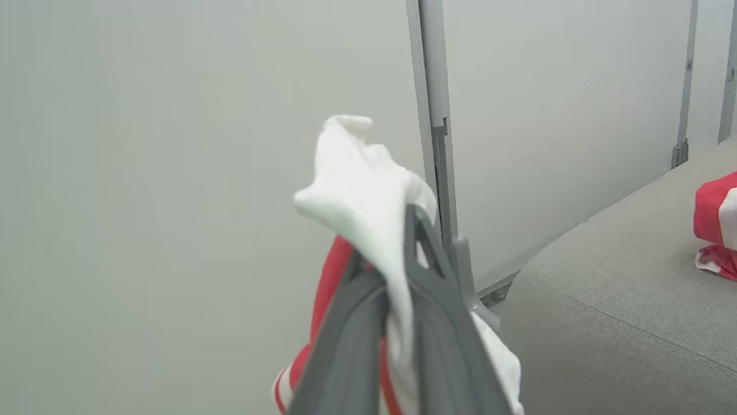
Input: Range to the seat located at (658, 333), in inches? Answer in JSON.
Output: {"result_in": 15}
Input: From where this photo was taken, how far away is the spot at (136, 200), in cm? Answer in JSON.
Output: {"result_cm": 51}
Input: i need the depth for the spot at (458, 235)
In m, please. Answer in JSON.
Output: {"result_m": 0.83}
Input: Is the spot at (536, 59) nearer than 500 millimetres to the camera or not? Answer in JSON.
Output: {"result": false}
